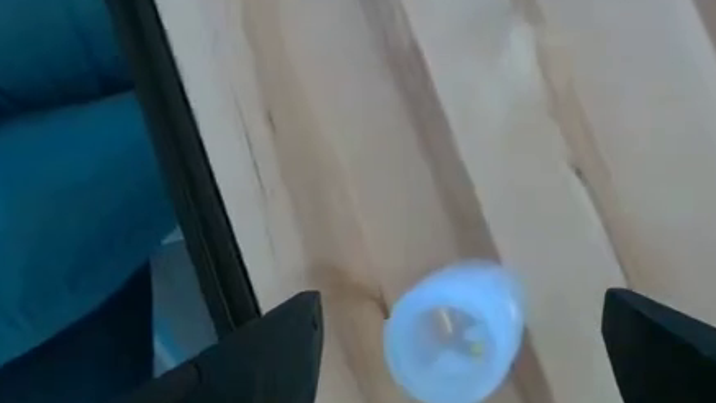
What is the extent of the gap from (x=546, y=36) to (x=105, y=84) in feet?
1.841

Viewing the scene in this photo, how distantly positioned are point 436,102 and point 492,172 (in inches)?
1.28

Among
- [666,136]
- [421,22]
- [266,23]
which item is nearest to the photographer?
[666,136]

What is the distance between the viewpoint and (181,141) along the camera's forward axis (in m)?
0.226

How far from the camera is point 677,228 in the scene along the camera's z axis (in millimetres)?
163

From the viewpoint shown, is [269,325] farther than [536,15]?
No

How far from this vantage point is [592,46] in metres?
0.172

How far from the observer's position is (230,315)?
0.707 feet

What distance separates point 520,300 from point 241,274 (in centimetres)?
10.8

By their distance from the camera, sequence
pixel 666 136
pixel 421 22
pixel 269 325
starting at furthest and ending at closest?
1. pixel 421 22
2. pixel 666 136
3. pixel 269 325

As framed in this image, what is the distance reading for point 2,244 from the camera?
561 millimetres

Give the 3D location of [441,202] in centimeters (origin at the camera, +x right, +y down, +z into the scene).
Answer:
(3.1, 0.0, 19.0)

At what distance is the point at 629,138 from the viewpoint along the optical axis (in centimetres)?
16.8

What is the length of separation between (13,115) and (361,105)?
1.920ft

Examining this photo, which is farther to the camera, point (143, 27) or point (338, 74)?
point (143, 27)

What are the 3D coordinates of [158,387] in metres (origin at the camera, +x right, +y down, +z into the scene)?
(-0.025, 0.023, 0.069)

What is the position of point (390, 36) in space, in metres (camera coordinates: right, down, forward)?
(0.013, -0.060, 0.197)

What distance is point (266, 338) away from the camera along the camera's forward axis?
82 millimetres

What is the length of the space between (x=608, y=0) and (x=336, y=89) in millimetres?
100

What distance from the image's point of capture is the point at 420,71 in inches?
7.60

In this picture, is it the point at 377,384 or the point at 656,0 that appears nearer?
the point at 656,0

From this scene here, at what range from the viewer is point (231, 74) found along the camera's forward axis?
0.220m

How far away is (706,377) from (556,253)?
0.111 m
